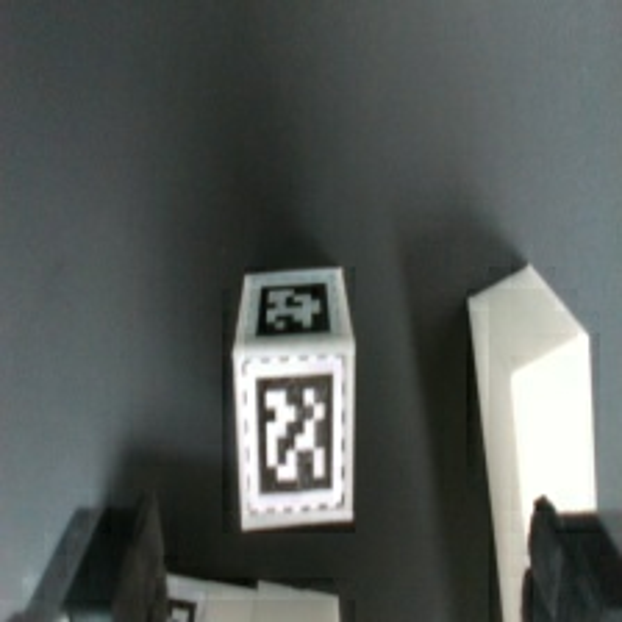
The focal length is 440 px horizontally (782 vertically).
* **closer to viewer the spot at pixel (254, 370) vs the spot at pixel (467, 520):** the spot at pixel (254, 370)
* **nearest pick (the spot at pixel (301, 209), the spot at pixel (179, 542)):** the spot at pixel (301, 209)
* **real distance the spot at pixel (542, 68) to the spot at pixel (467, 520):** 3.5 in
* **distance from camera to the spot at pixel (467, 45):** 4.9 in
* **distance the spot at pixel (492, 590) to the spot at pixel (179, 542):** 4.6 in
